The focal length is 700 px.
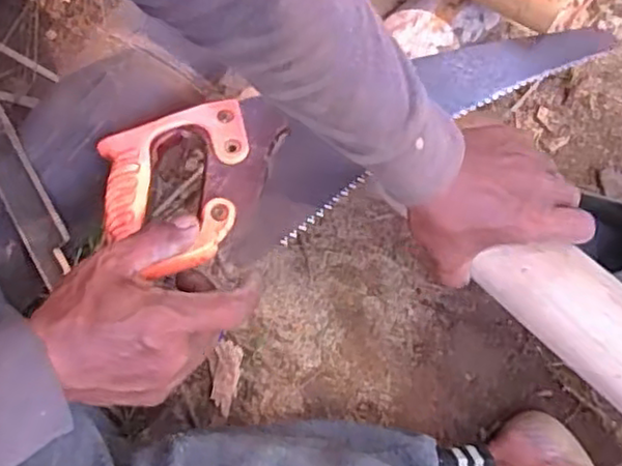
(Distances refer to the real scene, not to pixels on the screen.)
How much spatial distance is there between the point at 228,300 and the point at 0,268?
0.204 meters

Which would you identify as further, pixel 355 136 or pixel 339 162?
pixel 339 162

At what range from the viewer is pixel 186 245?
1.471ft

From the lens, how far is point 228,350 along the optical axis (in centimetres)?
62.7

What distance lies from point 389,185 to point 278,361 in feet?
0.813

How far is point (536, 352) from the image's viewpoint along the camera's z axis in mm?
634

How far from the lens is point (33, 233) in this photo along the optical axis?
0.501 meters

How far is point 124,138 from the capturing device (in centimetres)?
48.7

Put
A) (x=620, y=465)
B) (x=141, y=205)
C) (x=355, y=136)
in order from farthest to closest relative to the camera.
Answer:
(x=620, y=465) > (x=141, y=205) > (x=355, y=136)

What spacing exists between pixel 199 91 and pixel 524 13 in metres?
0.286

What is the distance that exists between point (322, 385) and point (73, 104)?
0.320 metres

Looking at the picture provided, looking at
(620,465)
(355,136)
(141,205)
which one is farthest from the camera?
(620,465)

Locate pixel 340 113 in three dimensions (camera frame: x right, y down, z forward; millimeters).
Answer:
(17, -70, 396)

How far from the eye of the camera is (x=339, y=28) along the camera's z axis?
358mm

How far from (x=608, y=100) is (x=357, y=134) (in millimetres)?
376

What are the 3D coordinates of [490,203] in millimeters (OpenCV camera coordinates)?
(117, -21, 455)

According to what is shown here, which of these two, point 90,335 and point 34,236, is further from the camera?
point 34,236

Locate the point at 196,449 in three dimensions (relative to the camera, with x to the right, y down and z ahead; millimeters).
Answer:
(-80, 147, 503)

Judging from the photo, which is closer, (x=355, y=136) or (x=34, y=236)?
(x=355, y=136)

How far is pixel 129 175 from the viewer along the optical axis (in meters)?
0.478

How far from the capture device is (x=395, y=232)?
0.652 metres

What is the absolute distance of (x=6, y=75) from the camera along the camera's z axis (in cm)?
65.6

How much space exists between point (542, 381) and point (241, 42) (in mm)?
428
